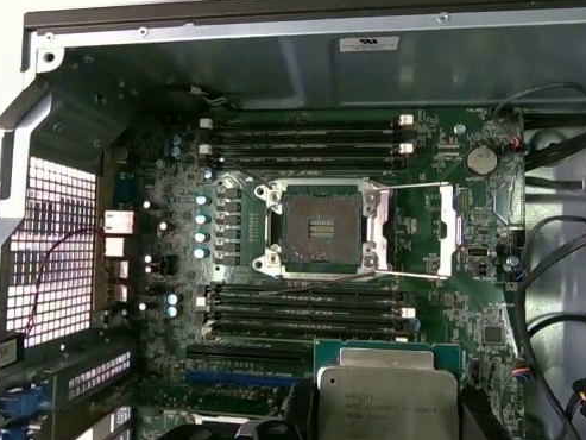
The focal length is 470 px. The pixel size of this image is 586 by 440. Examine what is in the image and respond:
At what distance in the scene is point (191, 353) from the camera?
0.341 metres

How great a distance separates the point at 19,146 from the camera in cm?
23.1

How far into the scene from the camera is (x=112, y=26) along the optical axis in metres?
0.214

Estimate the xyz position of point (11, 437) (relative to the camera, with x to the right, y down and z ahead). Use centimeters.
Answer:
(-14.5, 11.2, 23.3)

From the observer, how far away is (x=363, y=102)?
0.326 metres

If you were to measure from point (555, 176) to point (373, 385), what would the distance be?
10.23 inches

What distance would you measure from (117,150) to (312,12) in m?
0.195

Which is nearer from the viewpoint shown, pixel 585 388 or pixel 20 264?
pixel 20 264

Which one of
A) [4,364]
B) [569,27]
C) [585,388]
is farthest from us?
[585,388]

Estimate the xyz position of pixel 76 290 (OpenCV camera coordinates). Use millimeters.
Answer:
(-143, 47, 304)

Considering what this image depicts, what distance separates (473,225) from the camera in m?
0.324

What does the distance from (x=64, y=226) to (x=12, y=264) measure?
0.050 m

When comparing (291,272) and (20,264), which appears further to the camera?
(291,272)

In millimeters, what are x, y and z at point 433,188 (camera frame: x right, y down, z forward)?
(96, -22, 329)

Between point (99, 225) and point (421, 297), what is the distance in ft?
0.753

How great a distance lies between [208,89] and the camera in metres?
0.312

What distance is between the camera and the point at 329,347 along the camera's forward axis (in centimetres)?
16.4

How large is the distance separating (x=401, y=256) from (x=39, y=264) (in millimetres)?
229

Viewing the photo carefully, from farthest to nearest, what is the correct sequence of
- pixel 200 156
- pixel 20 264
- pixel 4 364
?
pixel 200 156, pixel 20 264, pixel 4 364

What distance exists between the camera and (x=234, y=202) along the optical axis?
1.120ft

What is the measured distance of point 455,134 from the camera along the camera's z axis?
329 mm

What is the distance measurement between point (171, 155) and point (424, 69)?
18.9cm

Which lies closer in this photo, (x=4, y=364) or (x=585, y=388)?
(x=4, y=364)
